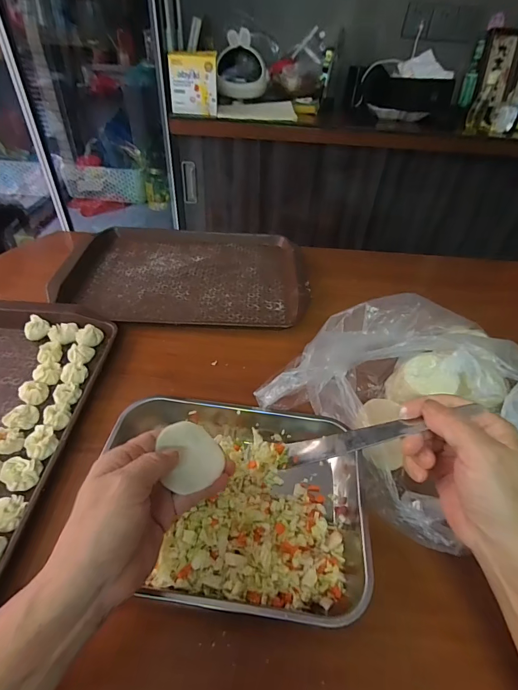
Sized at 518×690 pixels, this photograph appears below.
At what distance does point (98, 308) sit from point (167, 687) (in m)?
0.467

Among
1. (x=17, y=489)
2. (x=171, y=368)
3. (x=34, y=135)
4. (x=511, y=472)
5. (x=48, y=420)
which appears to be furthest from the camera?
(x=34, y=135)

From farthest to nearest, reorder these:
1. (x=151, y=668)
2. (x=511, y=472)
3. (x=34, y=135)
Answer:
(x=34, y=135)
(x=151, y=668)
(x=511, y=472)

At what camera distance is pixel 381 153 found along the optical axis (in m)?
1.228

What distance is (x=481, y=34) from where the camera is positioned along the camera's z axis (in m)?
1.330

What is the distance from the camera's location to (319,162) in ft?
4.217

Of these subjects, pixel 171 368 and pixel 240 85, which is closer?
pixel 171 368

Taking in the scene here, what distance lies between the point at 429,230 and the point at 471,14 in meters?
0.756

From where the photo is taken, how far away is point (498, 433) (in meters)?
0.265

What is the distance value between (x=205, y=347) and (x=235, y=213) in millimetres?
1005

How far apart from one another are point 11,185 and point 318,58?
1.423 m

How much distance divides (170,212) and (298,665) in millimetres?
1440

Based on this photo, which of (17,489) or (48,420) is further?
(48,420)

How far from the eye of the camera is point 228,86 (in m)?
1.276

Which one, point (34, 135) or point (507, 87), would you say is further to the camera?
point (507, 87)

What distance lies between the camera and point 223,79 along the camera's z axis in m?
1.260

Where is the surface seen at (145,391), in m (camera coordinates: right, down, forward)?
(-0.143, 0.059, 0.458)

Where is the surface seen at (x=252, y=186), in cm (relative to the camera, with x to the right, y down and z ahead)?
(-2.4, -58.6, 133.6)

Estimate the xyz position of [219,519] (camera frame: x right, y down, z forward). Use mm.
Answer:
(-34, 150, 311)

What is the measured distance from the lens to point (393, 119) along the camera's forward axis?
126.4 centimetres

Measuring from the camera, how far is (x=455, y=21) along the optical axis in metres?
1.314

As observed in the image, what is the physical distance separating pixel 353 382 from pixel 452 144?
1.240 m

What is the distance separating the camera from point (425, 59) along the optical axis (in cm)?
127.9
